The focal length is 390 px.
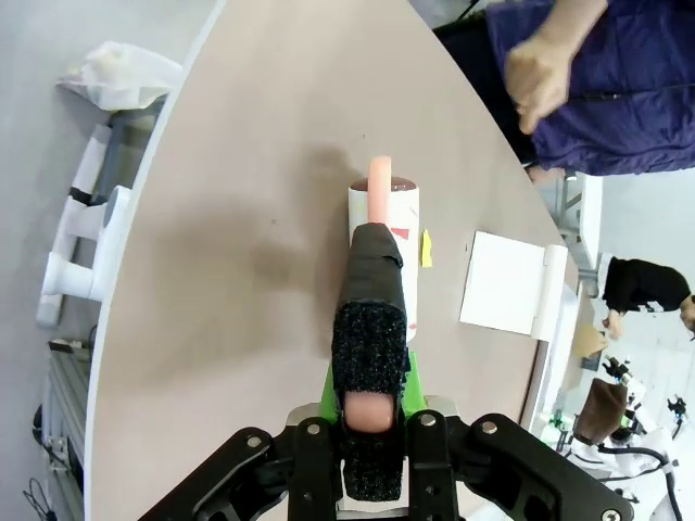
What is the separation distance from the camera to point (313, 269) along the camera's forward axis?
24.0cm

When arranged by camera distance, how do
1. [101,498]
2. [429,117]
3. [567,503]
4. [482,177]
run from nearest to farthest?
[567,503] < [101,498] < [429,117] < [482,177]

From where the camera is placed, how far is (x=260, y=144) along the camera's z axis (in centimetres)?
19.8

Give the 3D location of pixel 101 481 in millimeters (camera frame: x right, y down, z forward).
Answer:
(-124, 98, 145)

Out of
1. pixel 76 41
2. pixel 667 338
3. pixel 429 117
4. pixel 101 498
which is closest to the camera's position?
pixel 101 498

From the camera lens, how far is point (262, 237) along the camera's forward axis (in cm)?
20.7

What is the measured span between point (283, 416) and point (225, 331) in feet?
0.246

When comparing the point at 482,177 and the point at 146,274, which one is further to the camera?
the point at 482,177

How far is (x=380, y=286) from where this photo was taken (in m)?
0.106

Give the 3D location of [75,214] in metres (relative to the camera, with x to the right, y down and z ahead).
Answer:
(-0.618, -0.147, 0.705)

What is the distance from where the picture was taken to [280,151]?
20.9 centimetres

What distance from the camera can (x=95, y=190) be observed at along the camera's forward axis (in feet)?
2.439

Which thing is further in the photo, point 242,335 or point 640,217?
point 640,217

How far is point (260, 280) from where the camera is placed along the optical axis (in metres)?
0.210

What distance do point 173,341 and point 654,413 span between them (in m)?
4.396

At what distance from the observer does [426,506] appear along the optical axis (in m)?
0.072

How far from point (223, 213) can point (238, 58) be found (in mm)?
84

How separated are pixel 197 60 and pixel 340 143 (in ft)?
0.357

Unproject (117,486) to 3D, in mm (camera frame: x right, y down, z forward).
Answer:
(-119, 103, 152)

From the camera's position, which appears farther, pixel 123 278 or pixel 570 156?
pixel 570 156

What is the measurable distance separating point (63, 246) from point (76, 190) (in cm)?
12.9

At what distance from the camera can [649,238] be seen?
3299mm

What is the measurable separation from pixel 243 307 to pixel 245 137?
0.091 meters
